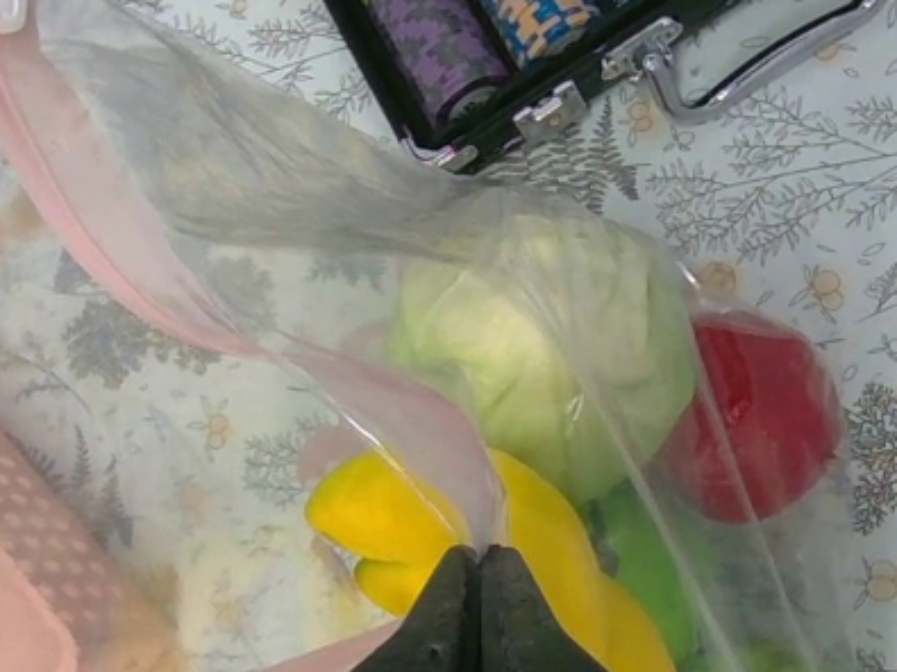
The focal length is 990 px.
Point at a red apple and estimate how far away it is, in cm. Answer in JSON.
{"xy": [770, 432], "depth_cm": 34.7}
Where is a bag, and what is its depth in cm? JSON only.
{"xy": [135, 557], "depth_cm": 47.2}
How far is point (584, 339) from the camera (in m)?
0.278
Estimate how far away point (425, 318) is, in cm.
26.9
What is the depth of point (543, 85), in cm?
39.5
